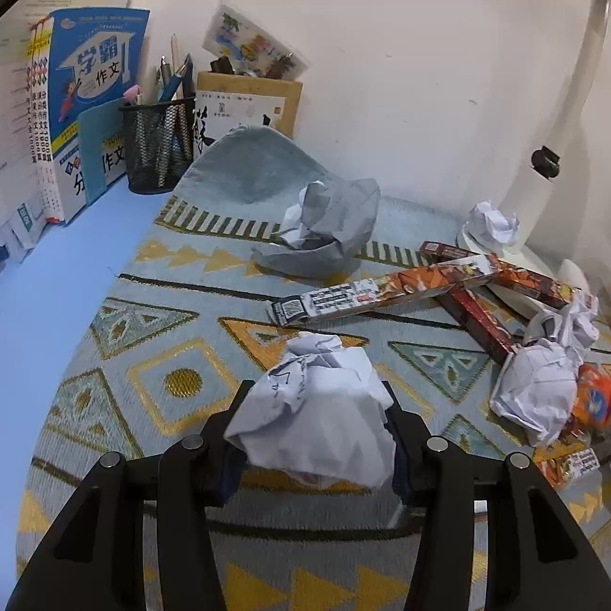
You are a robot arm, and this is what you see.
To grasp the long snack box at x=429, y=281, the gripper must open about 2cm.
As the crow flies, the black pen holder at x=155, y=130 to the long snack box at x=429, y=281 is 26cm.
Looking through the camera, the long snack box at x=429, y=281 is about 17cm away.
The z-distance from the camera to the black pen holder at x=155, y=130 is 19cm.
